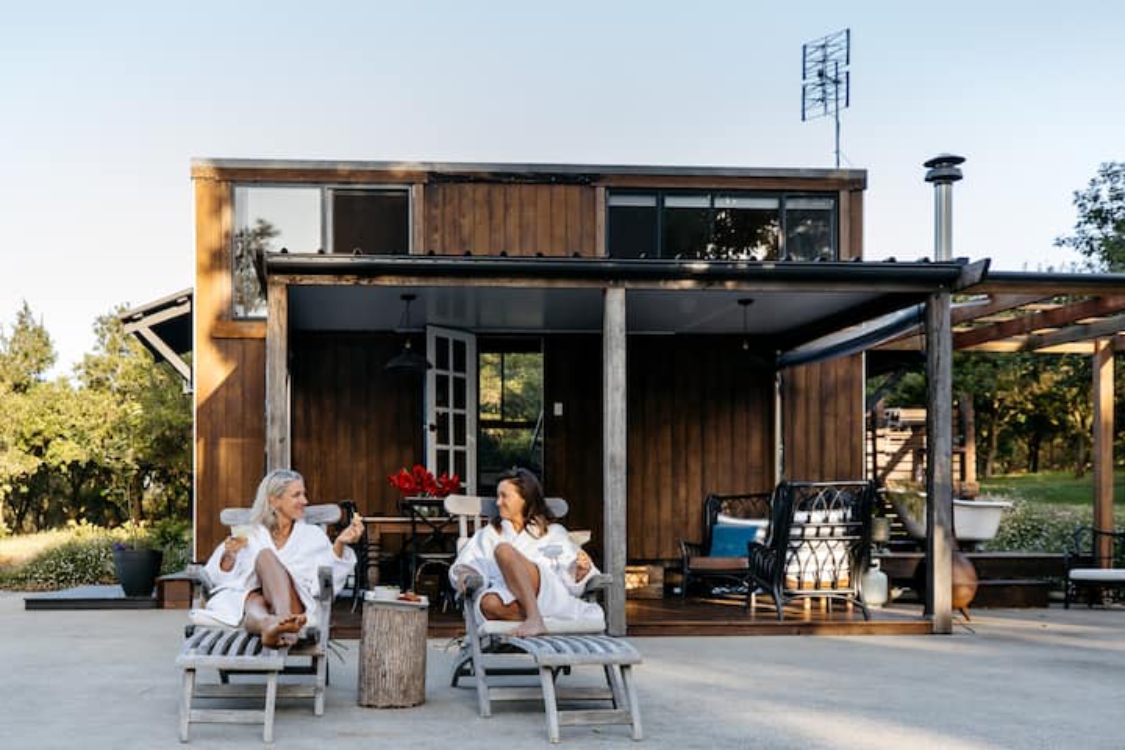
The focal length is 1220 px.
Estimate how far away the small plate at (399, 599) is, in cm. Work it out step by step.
Endpoints: (362, 595), (428, 601)
Real size ~ 30.2 cm
Size in pixels = sqrt((428 - 362)**2 + (601 - 595)**2) = 66 px
Distance = focal length * real size / size in pixels = 1220 * 30.2 / 66 = 558.2 cm
